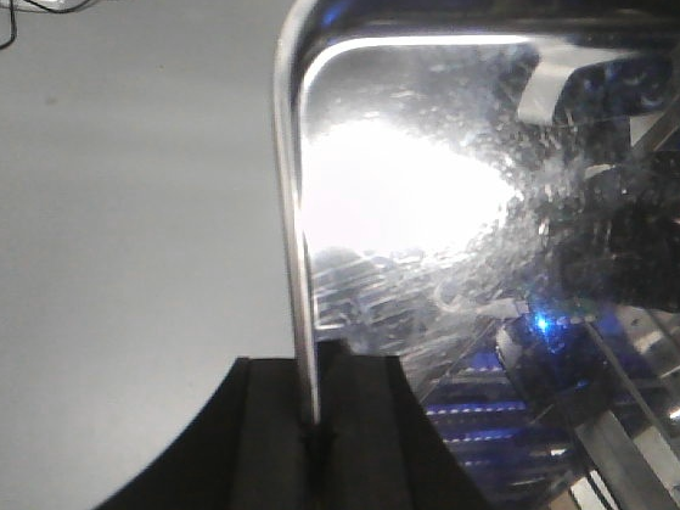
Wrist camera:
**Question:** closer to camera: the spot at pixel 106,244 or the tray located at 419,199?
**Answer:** tray located at 419,199

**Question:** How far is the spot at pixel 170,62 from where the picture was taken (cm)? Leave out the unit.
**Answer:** 160

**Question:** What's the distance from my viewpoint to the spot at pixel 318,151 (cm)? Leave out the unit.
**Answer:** 17

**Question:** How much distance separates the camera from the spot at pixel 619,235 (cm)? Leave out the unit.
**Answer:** 18

